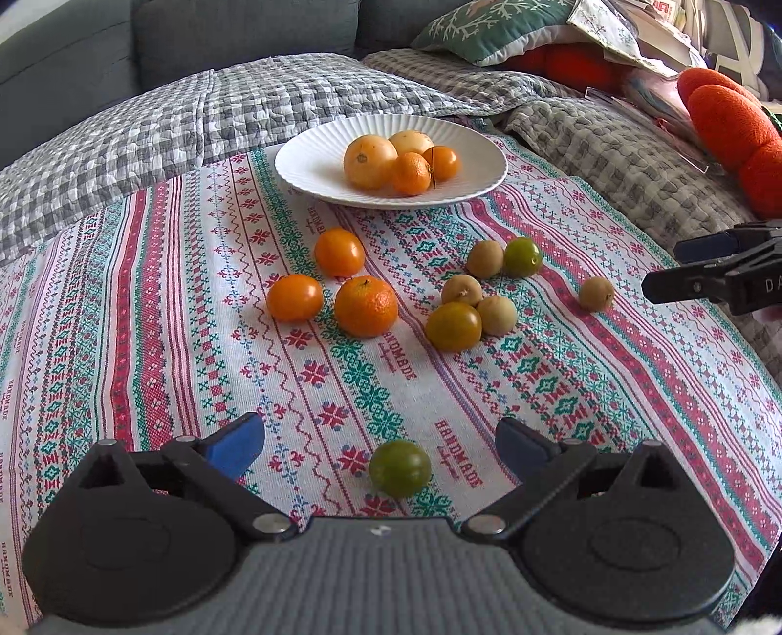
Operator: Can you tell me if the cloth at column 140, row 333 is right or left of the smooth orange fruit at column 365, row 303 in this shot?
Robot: left
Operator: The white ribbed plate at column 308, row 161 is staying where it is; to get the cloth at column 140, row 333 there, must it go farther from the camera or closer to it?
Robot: farther
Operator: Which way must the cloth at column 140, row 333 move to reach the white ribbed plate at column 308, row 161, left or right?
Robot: right
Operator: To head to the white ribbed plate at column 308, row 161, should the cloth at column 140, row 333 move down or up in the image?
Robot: up
